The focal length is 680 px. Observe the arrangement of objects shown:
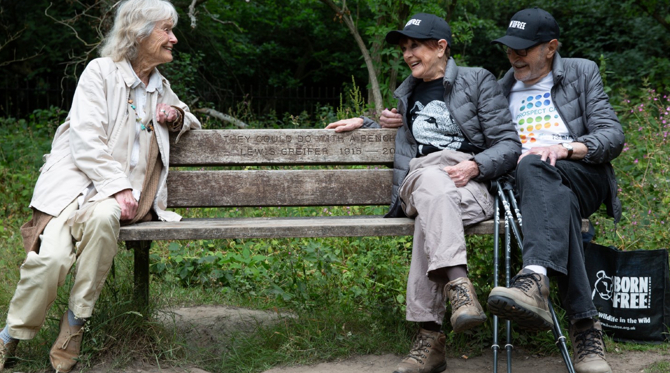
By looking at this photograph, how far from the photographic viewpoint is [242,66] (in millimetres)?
13273

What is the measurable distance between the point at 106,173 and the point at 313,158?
1202 mm

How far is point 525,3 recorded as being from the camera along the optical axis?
14.6 meters

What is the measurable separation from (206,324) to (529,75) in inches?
92.2

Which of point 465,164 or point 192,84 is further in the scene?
point 192,84

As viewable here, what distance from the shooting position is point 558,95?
140 inches

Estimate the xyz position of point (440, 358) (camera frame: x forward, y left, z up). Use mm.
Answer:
(3245, -506, -824)

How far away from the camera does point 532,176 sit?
3.12m

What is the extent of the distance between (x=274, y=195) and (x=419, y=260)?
1.06 meters

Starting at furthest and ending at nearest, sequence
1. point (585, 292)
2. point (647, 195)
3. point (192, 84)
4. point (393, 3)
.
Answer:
point (192, 84), point (393, 3), point (647, 195), point (585, 292)

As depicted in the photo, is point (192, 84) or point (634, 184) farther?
point (192, 84)

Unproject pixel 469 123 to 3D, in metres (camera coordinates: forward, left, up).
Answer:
(3.52, -0.70, 0.33)

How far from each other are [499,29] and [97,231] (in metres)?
12.9

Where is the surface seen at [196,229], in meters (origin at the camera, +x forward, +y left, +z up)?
(3.22, 0.66, -0.21)

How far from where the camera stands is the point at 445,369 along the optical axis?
3324 millimetres

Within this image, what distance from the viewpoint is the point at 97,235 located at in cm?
304

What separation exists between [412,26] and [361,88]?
9479 mm

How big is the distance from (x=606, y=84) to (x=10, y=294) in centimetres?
944

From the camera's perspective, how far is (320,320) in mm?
3717

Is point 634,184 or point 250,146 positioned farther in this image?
point 634,184

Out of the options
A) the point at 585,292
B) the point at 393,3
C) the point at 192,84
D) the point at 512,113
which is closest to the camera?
the point at 585,292

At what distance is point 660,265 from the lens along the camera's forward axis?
357 centimetres

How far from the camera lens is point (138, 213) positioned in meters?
3.40
